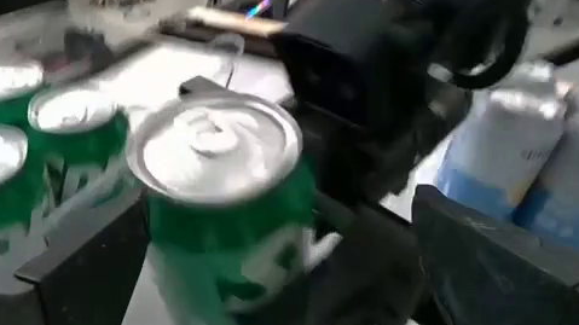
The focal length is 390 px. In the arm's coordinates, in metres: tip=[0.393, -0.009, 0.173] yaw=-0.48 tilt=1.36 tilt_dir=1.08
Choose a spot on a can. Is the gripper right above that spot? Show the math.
Can: at (220, 208)
Where the gripper would land: (268, 307)
Offset right in the picture ≈ -0.018 m
Offset up in the picture ≈ 0.006 m
Picture right, in the arm's axes = (cos(yaw), sin(yaw)) = (cos(-0.48), sin(-0.48)) = (0.887, -0.462)
Picture up, in the arm's axes = (-sin(yaw), cos(yaw)) = (0.462, 0.887)
Move = offset right · picture right + offset up · picture up = -0.018 · (0.887, -0.462) + 0.006 · (0.462, 0.887) = (-0.013, 0.014) m
New position = tip + move = (0.393, -0.009) + (-0.013, 0.014) = (0.380, 0.005) m
Distance to move = √((-0.013)² + 0.014²) = 0.019 m
Lined up (within 0.02 m)? 0.019 < 0.02, so yes
